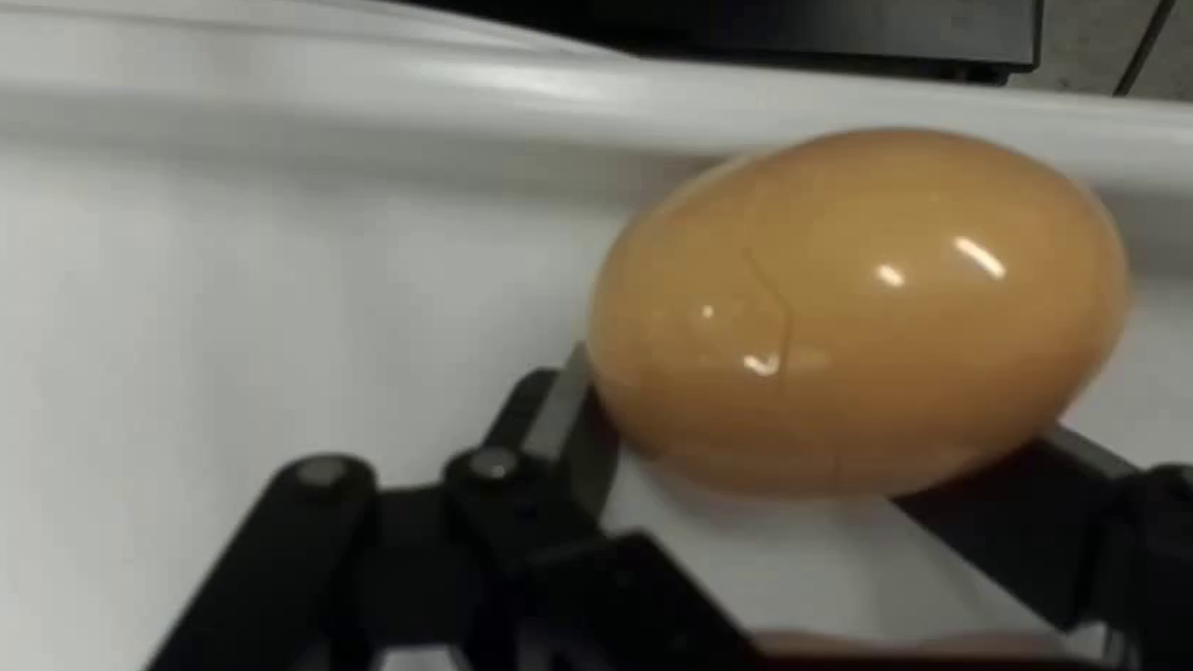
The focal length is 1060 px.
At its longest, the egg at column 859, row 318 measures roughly 6.5 cm.
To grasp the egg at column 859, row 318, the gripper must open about 4.6 cm.
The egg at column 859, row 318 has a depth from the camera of 11.9 cm.
